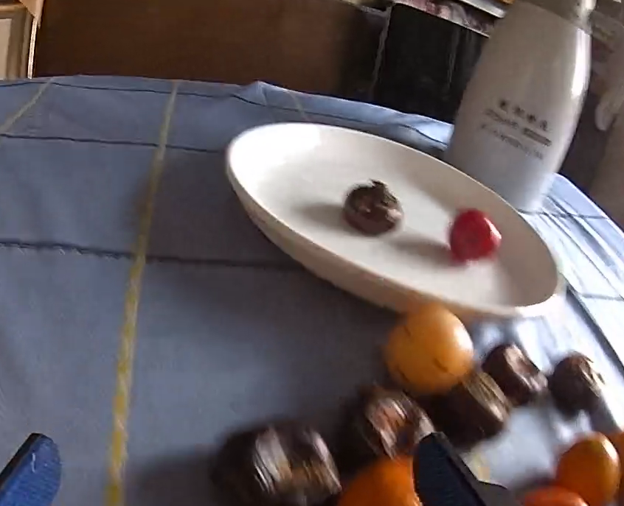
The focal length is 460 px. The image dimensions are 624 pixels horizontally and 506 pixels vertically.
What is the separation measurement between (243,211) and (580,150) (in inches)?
60.12

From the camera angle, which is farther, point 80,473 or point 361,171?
point 361,171

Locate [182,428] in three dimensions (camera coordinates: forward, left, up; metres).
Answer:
(0.162, 0.049, -0.068)

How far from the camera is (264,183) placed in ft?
1.067

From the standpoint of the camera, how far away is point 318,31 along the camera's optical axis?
1.116m

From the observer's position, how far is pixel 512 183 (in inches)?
19.07

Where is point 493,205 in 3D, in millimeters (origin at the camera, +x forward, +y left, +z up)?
(395, -168, 47)

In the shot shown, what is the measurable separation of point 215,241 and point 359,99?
1076mm

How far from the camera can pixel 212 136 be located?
0.417 metres

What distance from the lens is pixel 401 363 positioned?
197 mm

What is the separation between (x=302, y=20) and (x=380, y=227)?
3.218ft

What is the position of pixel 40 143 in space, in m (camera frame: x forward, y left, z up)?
(0.331, 0.225, 0.102)

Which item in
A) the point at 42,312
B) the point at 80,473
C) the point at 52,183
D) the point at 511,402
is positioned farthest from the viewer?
the point at 52,183

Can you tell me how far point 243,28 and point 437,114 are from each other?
0.580 metres

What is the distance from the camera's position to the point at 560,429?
0.722ft

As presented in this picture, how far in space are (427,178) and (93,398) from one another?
35.5 centimetres

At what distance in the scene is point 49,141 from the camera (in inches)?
13.33

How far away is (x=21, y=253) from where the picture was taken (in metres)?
0.216

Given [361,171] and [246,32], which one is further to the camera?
[246,32]

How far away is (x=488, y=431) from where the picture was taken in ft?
0.603

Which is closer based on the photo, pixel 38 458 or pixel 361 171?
pixel 38 458

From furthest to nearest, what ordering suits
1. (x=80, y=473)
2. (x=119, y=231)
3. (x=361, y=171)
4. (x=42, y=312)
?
(x=361, y=171) → (x=119, y=231) → (x=42, y=312) → (x=80, y=473)

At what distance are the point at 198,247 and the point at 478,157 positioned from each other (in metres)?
0.365
